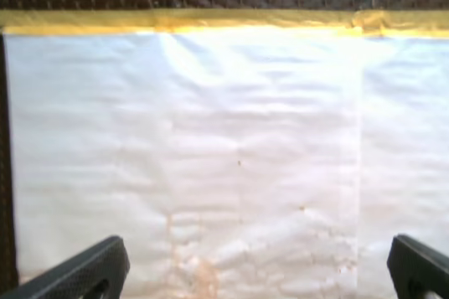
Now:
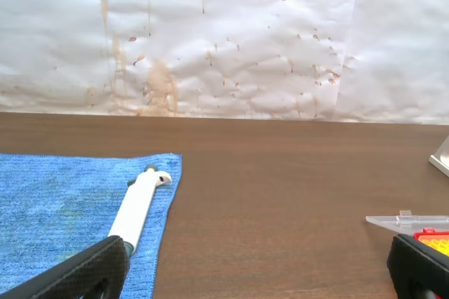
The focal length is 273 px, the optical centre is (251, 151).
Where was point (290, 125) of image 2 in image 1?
out of view
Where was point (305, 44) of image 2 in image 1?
[323, 240]
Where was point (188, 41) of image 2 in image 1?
[228, 243]
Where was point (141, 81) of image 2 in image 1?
[189, 275]
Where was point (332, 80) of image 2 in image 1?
[350, 268]
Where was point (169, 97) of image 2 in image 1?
[211, 286]
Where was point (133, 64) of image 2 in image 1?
[184, 262]
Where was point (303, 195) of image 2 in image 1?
out of view
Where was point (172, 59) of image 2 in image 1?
[215, 257]
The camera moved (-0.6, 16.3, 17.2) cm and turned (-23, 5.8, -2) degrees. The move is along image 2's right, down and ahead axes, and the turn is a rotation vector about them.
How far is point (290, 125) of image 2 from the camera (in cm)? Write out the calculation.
Match in image 1: out of view, so can't triangulate
Depth ≈ 61.2 cm
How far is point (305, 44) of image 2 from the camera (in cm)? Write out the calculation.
Match in image 1: (323, 240)
Lens distortion: small
Without the rotation = (323, 240) rotated by (23, -5.8, 2) degrees = (290, 129)
Disparity in y = 129 − 44 = 85 px
Pixels from centre = 129 − 151 = -22 px
Depth = (focal length × move down − pixels from centre × move ahead) / disparity = (273 × 16.3 − (-22) × 17.2) / 85 = (4449.9 − (-378.4)) / 85 = 4828.3 / 85 = 56.8 cm
